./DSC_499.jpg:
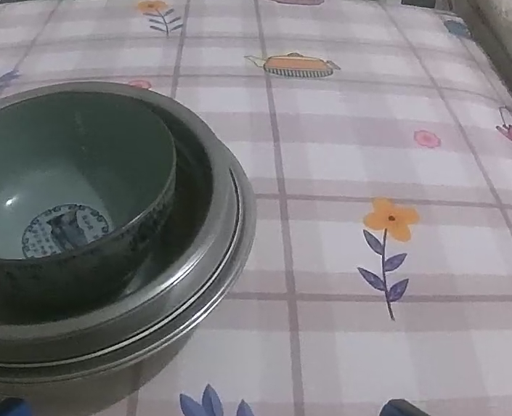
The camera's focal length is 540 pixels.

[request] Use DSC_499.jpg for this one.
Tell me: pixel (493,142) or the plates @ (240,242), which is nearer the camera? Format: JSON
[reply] {"result": "plates @ (240,242)"}
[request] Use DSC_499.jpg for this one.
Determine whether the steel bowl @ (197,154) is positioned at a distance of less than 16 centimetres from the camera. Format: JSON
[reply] {"result": false}
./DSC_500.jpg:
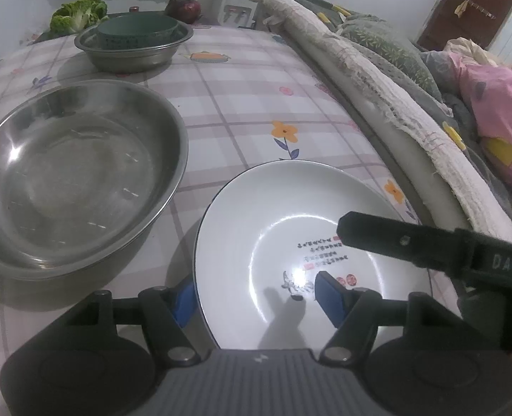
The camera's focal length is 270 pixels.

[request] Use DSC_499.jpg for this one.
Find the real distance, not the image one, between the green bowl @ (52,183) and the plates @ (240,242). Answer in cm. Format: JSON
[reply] {"result_cm": 11.4}
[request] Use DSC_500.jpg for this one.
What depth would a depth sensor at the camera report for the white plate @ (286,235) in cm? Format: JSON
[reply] {"result_cm": 18.9}
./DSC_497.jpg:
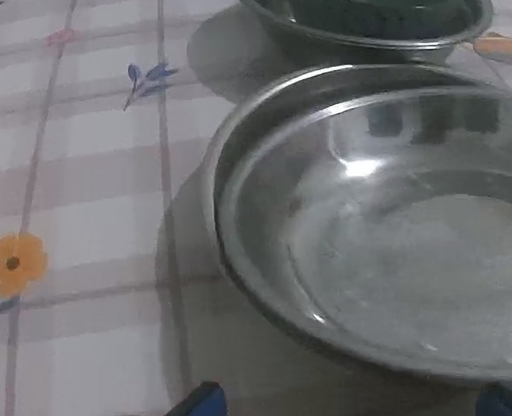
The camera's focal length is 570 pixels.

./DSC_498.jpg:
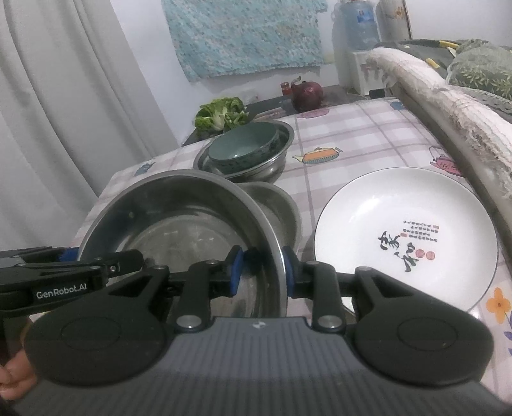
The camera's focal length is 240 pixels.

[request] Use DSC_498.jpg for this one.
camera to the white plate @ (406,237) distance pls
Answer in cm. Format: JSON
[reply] {"result_cm": 20.7}
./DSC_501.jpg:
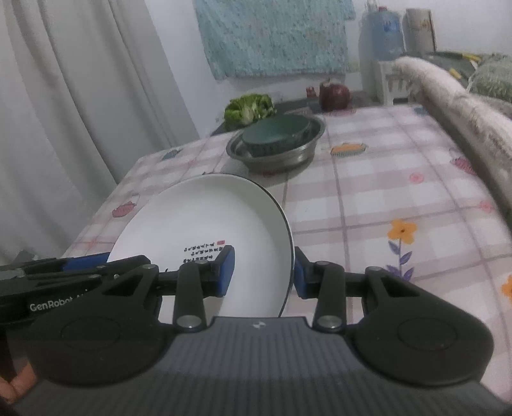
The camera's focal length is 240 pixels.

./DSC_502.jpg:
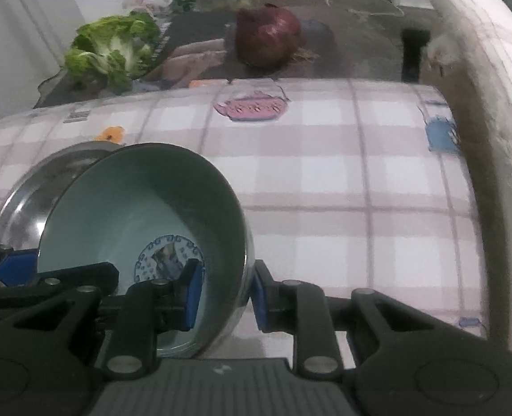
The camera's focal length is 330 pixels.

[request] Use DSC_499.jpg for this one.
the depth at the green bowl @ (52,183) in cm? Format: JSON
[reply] {"result_cm": 27.6}
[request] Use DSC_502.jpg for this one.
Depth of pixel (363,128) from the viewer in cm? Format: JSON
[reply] {"result_cm": 28.8}
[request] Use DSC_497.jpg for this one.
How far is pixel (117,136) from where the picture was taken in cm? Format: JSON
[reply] {"result_cm": 30.9}
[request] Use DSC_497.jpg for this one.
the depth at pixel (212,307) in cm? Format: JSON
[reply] {"result_cm": 23.0}
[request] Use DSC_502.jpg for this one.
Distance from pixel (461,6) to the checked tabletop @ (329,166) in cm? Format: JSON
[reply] {"result_cm": 26.5}
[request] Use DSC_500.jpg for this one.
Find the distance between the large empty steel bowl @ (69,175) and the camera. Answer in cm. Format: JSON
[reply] {"result_cm": 17.8}
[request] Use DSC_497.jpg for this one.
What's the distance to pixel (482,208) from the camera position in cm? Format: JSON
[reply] {"result_cm": 21.7}
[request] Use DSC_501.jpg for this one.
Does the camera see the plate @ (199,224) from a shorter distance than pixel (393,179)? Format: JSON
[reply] {"result": true}
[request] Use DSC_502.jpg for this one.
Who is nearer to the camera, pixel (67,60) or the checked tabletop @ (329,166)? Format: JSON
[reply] {"result": "checked tabletop @ (329,166)"}
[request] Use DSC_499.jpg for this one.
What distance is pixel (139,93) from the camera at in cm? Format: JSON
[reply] {"result_cm": 28.2}
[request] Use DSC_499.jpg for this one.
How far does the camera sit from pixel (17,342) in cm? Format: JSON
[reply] {"result_cm": 17.5}
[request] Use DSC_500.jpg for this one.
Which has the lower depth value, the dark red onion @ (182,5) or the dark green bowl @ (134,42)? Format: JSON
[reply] {"result": "dark green bowl"}
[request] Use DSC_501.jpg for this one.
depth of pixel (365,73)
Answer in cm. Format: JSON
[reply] {"result_cm": 169.6}
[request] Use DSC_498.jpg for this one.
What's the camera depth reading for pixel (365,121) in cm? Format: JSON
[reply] {"result_cm": 40.2}
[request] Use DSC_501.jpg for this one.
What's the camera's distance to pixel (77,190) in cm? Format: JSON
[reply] {"result_cm": 106.8}
